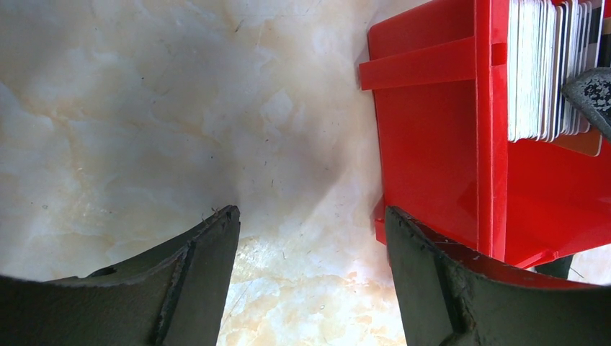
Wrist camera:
**The glossy red plastic bin seen at (514, 197), relative to the gripper: left side or right side?**
right

**how far do the fingers have to go forward to get to the glossy red plastic bin seen at (514, 197)
Report lengths in mm. Digits only.**
46

